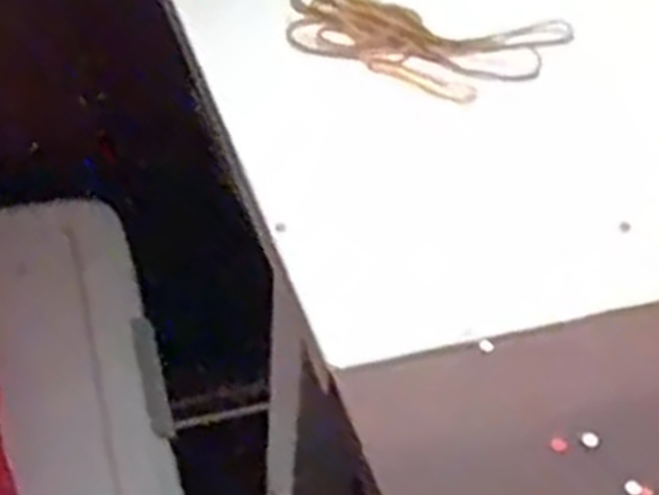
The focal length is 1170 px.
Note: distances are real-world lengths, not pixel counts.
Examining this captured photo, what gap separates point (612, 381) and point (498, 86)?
18.0cm

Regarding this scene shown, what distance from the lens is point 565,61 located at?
598 mm

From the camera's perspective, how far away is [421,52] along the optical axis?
1.945 feet

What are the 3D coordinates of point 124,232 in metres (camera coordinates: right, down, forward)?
(-0.199, -0.014, 1.129)

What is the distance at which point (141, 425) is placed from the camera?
96.4cm

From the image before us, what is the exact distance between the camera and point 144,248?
1.11 m

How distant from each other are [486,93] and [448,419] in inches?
7.83

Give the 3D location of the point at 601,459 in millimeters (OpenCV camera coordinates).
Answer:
(93, 73, 434)

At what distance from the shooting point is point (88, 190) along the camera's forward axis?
1.13m

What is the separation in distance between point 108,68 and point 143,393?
0.990 ft

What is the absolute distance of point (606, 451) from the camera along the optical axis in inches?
17.19

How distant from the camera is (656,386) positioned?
460 mm

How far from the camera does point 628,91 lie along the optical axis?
1.907ft

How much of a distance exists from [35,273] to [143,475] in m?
0.27

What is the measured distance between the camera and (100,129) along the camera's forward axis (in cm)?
110.4

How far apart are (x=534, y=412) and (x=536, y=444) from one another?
0.01 metres

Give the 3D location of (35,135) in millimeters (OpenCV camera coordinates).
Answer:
(-280, -106, 1092)

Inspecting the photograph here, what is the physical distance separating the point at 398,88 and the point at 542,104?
67 mm
